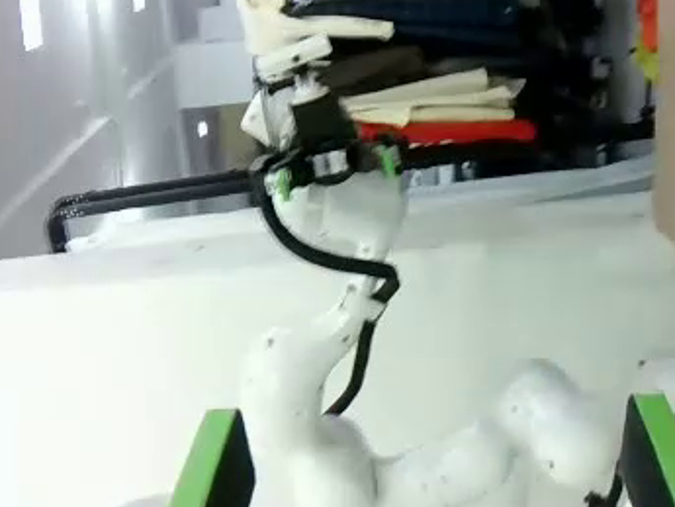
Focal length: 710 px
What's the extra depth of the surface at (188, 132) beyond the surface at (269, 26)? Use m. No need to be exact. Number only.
3.6
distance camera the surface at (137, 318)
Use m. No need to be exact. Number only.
1.9
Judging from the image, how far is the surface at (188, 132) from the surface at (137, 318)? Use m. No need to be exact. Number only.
3.7
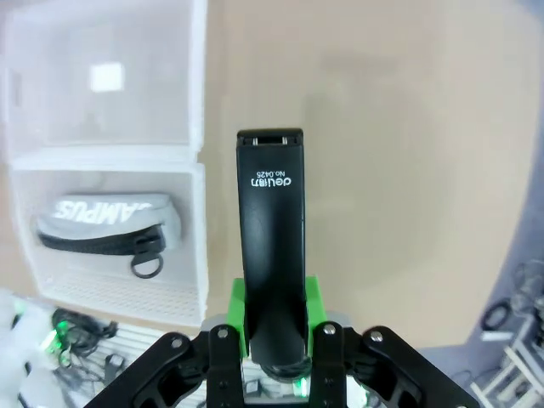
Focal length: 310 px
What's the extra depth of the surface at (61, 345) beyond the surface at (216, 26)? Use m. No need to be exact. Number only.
0.3
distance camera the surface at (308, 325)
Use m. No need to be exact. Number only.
0.1
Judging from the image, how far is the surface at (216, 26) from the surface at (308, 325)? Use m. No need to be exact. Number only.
0.3
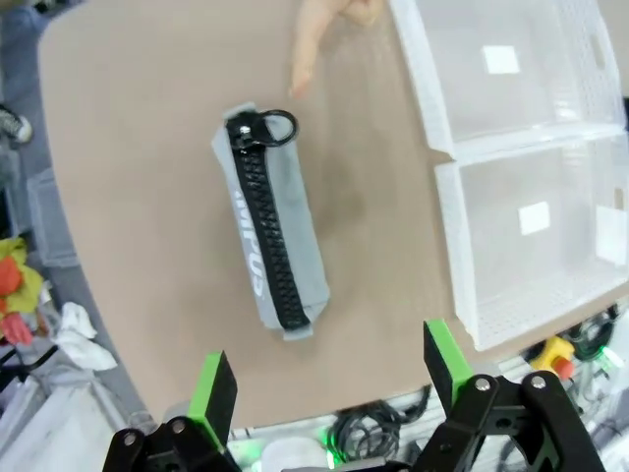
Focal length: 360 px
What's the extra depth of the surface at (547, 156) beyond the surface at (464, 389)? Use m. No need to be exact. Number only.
0.3
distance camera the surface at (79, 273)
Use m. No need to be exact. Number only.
1.2
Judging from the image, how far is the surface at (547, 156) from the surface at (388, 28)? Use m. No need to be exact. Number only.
0.3
